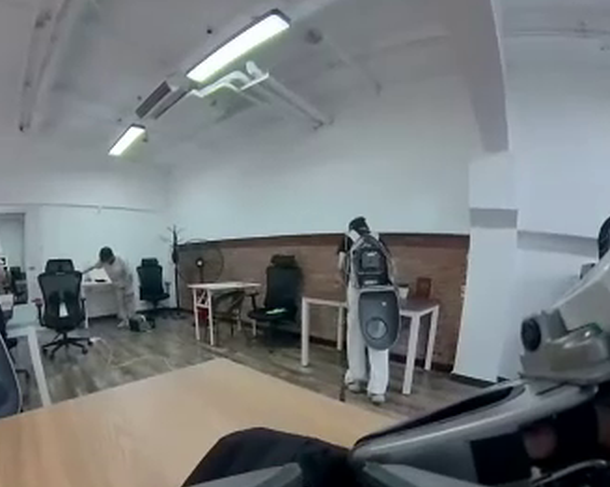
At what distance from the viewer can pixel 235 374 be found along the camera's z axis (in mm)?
646

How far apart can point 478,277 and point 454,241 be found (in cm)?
45.1

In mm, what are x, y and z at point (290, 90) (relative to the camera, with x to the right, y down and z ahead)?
(-165, -1590, 2923)

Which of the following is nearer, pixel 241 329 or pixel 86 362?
pixel 86 362

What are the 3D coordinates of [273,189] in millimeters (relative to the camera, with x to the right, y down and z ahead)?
(-426, -737, 3934)

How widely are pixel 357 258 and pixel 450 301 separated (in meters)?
1.225

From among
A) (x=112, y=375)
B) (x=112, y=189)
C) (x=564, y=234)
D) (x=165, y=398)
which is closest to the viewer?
(x=165, y=398)

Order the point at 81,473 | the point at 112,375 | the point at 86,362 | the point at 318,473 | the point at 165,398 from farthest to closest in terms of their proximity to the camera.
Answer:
the point at 86,362 > the point at 112,375 > the point at 165,398 > the point at 81,473 > the point at 318,473

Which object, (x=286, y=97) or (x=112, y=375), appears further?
(x=286, y=97)

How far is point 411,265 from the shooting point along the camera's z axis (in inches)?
110.10

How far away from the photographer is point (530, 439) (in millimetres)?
65

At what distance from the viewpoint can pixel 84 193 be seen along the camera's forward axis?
450.0cm

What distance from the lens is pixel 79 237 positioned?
4.392 meters

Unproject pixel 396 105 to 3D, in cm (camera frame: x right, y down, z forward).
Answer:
(95.5, -155.2, 302.4)

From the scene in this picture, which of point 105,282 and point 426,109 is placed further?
point 105,282

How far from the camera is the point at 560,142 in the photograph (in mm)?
1894

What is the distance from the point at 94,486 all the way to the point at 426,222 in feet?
9.737

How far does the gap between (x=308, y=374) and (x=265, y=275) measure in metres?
1.798

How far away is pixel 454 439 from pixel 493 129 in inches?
93.96

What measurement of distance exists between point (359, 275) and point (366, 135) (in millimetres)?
1907

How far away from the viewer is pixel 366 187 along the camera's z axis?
3163 millimetres

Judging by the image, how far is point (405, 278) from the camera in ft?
9.233

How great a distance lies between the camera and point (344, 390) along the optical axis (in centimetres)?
204.0
